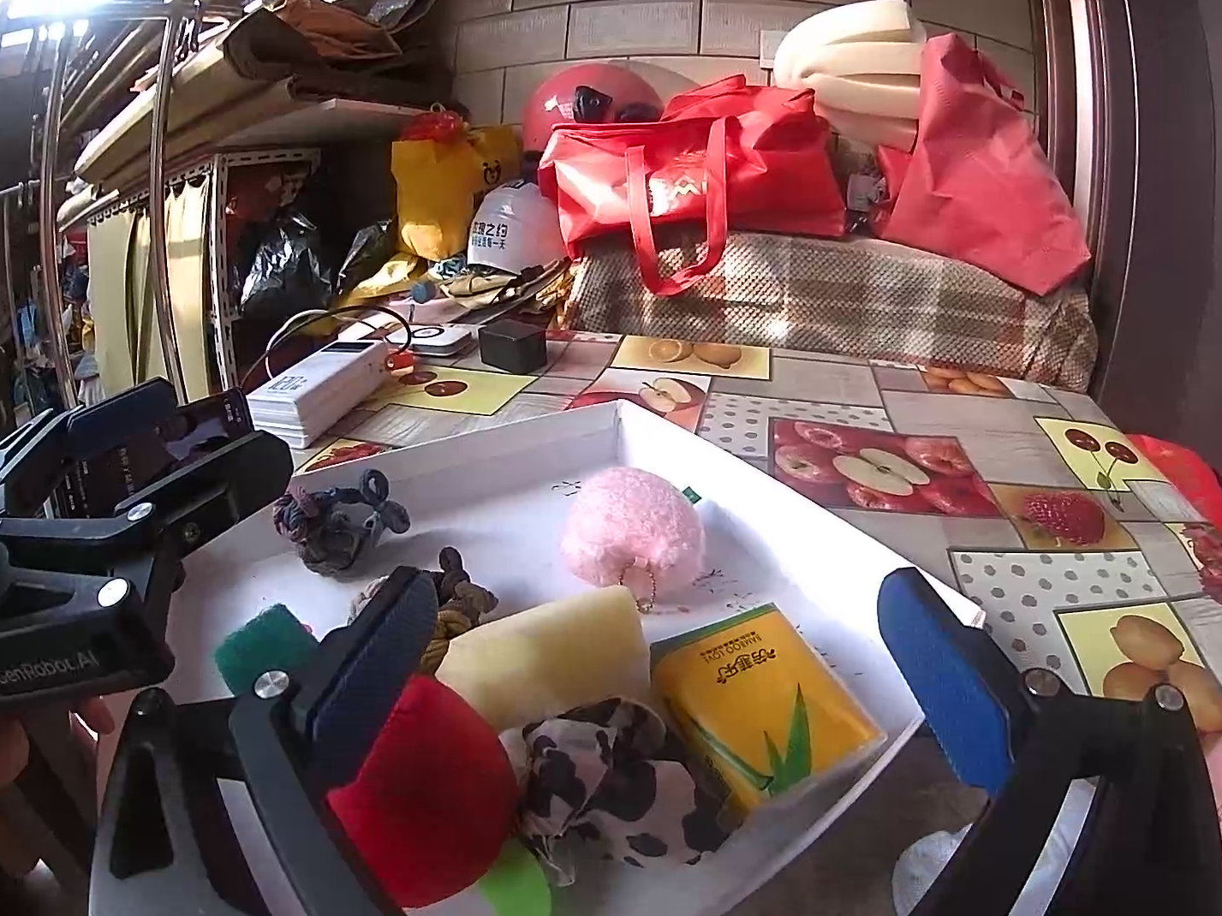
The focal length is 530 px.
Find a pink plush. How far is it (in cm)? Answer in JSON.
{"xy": [631, 531], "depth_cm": 21.2}
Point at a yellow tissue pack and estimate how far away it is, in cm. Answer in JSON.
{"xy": [750, 697], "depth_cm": 15.0}
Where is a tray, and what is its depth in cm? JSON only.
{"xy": [493, 492], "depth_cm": 29.8}
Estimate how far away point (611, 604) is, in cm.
15.9
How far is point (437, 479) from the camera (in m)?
0.276
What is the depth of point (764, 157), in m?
0.584
